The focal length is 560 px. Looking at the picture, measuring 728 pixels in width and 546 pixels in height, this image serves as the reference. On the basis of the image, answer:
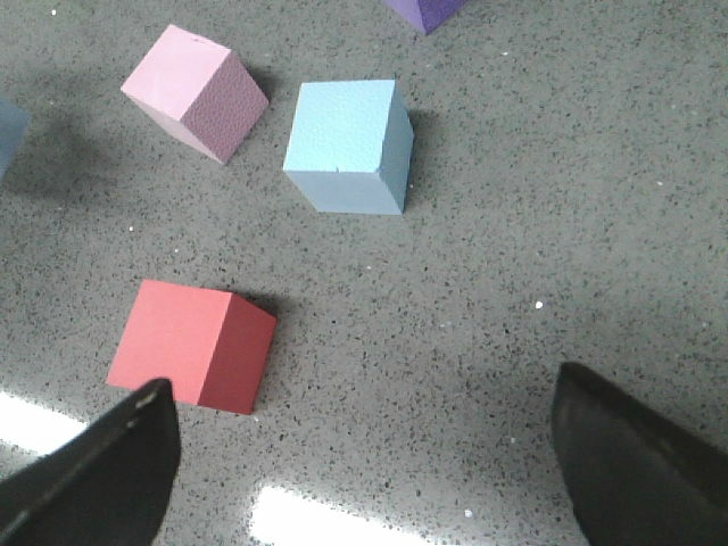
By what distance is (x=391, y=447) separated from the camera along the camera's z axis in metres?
0.31

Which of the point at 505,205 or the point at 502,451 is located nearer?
the point at 502,451

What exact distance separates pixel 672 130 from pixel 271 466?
307mm

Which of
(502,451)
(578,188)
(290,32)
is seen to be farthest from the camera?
(290,32)

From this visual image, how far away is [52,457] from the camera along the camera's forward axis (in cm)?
8.2

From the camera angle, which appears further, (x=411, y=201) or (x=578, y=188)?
(x=411, y=201)

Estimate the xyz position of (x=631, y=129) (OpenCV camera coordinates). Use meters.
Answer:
(0.163, -0.079, 0.339)

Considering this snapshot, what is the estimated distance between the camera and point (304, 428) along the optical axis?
33.2 cm

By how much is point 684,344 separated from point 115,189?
0.40m

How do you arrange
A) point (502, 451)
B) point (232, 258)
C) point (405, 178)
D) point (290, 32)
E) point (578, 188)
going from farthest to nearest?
point (290, 32), point (232, 258), point (405, 178), point (578, 188), point (502, 451)

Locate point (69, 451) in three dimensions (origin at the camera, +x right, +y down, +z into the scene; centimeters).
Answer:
(-4.5, 3.0, 8.8)

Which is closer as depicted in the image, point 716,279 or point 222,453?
point 716,279

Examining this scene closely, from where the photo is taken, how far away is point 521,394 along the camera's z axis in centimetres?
30.5

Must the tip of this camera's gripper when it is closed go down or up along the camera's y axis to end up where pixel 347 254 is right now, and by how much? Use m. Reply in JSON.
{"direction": "up", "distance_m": 0.036}

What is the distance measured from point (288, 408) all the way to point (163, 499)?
235 millimetres

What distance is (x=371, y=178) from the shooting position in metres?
0.31

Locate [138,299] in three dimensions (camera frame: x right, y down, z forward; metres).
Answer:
(-0.128, 0.023, 0.324)

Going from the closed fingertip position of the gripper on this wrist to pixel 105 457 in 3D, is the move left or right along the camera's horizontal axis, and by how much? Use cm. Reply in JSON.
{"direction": "left", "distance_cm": 4.2}

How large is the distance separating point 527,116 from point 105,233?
31.5 cm

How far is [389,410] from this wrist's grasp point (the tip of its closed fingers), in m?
0.21

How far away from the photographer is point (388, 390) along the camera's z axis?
32.5 cm

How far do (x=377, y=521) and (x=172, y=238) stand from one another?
0.778ft

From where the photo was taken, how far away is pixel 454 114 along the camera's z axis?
14.83 inches

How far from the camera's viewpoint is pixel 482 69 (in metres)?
0.38

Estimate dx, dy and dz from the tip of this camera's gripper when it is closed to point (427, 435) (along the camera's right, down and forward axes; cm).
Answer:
(3.4, 6.5, 19.5)

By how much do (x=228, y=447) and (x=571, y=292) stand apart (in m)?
0.22

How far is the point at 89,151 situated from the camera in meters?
0.46
